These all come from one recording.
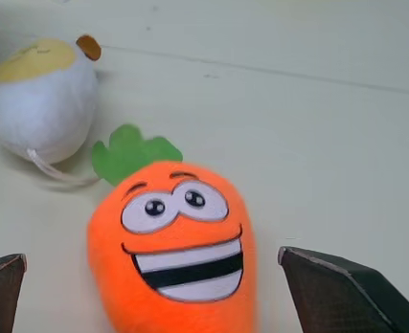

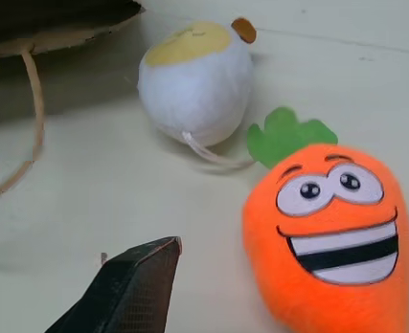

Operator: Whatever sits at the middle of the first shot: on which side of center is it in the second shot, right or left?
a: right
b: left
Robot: a
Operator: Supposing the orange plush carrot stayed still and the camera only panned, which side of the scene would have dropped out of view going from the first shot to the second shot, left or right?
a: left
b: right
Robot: b
